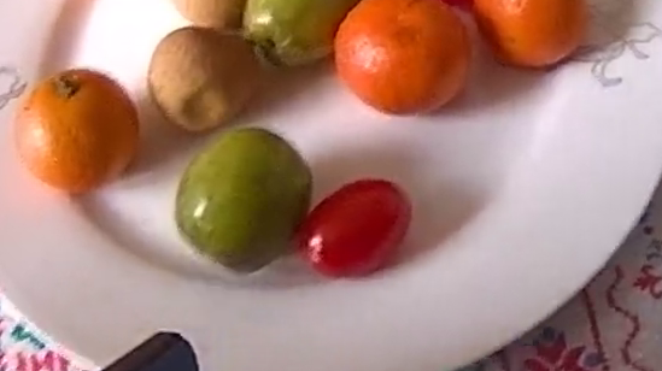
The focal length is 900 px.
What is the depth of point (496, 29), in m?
0.224
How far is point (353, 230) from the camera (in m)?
0.196
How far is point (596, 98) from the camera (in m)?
0.225
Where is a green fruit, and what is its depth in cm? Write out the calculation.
Location: (241, 201)
Opposite edges: (211, 259), (274, 134)
Size in pixels = √((274 − 211)² + (259 − 134)²) = 140 px
True size ≈ 3.1 cm
Depth = focal length × true size / size in pixels = 900 × 3.1 / 140 = 19.9 cm
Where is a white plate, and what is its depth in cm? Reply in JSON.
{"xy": [529, 180], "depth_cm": 21.7}
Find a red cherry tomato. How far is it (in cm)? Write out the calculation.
Location: (356, 229)
Opposite edges: (311, 265), (404, 193)
Size in pixels = √((404 − 311)² + (265 − 193)²) = 118 px
True size ≈ 2.6 cm
Depth = focal length × true size / size in pixels = 900 × 2.6 / 118 = 19.8 cm
